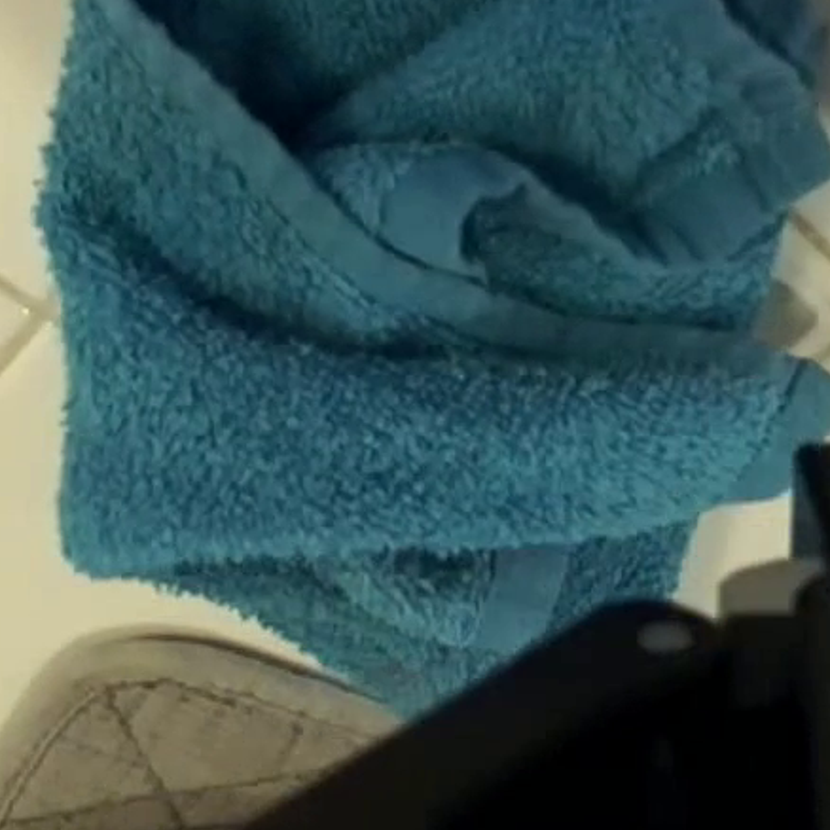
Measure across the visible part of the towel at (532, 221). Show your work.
Actual size ≈ 11.9 cm
Opposite edges: (54, 279), (814, 188)
Apparent size = √((814 - 54)² + (279 - 188)²) = 765 px
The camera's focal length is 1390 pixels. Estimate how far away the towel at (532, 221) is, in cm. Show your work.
Distance = focal length × actual size / apparent size = 1390 × 11.9 / 765 = 21.6 cm
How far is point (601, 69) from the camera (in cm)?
20.5
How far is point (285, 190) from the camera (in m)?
0.208
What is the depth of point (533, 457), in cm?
21.9
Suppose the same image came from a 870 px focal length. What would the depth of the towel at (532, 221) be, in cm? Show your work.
Distance = focal length × actual size / apparent size = 870 × 11.9 / 765 = 13.5 cm
